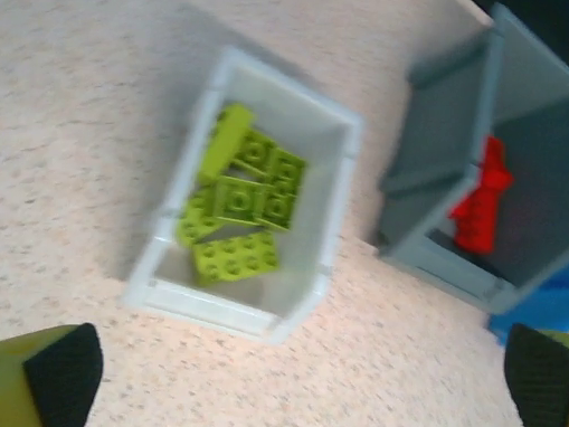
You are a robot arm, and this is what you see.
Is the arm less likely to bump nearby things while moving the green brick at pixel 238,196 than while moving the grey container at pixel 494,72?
yes
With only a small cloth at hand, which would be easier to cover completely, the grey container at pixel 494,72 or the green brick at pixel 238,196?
the green brick
